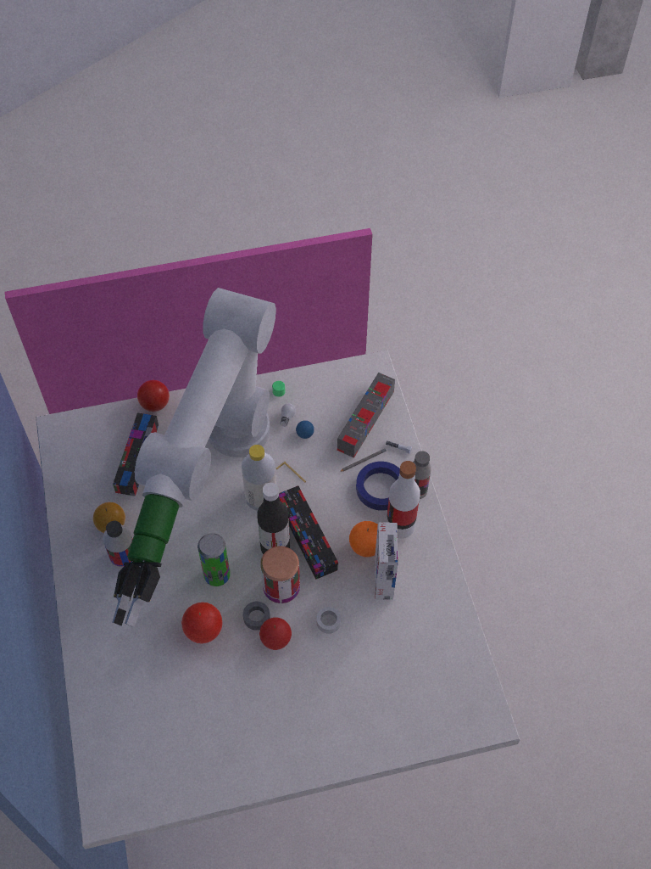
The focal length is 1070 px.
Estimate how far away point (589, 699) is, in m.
2.923
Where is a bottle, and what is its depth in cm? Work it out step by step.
Pixel: (404, 501)
Endpoints: (389, 497), (418, 501)
Size in the image = sqrt((418 - 389)**2 + (501 - 497)**2) = 29 px
Physical size ~ 5.6 cm
Distance from the camera = focal length * physical size / size in the image = 1070 * 5.6 / 29 = 206.6 cm
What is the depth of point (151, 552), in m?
1.961
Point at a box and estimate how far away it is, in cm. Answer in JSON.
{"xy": [130, 453], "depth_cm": 225.3}
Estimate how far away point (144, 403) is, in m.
2.312
